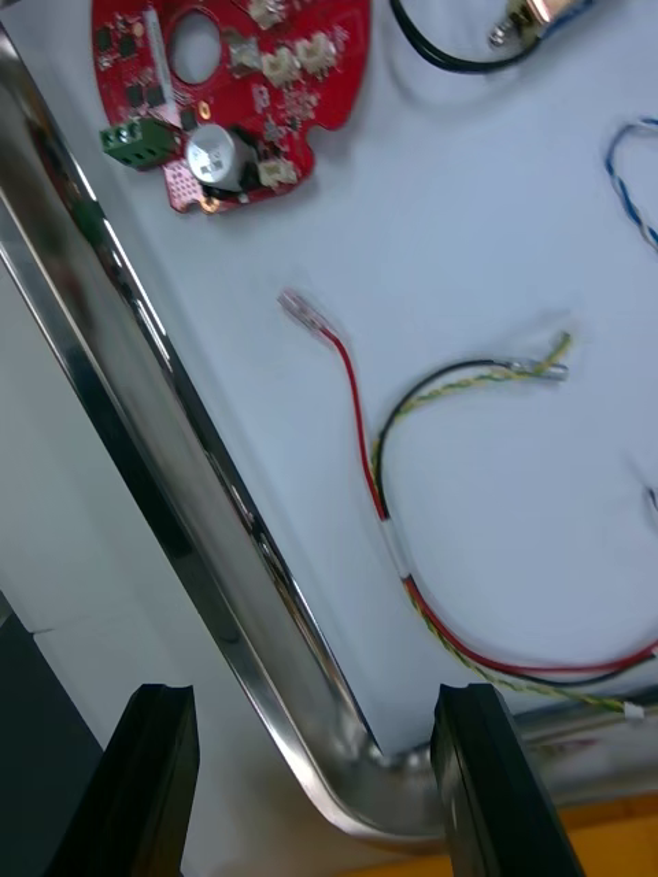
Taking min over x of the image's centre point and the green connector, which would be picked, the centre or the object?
the object

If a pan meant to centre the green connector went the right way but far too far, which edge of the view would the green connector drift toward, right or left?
right

